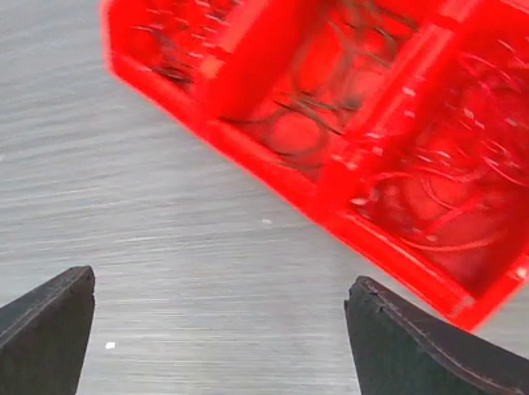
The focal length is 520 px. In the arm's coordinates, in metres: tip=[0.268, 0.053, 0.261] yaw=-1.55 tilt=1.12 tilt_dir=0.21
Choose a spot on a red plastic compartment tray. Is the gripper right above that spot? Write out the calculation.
Red plastic compartment tray: pixel (441, 117)
Spot straight below the gripper: (352, 311)
Error right in the picture ≈ 0.071 m
Error up in the picture ≈ 0.136 m
Picture right, in the arm's axes = (cos(yaw), sin(yaw)) = (cos(-1.55), sin(-1.55)) = (0.021, -1.000)
Picture up, in the arm's axes = (-sin(yaw), cos(yaw)) = (1.000, 0.021)
Move = error right * picture right + error up * picture up = 0.071 * (0.021, -1.000) + 0.136 * (1.000, 0.021) = (0.137, -0.068) m
New position = tip + move = (0.268, 0.053) + (0.137, -0.068) = (0.405, -0.015) m
Length of the move = sqrt(0.137^2 + (-0.068)^2) = 0.153 m
Lined up (within 0.02 m)? 0.153 >= 0.02, so no
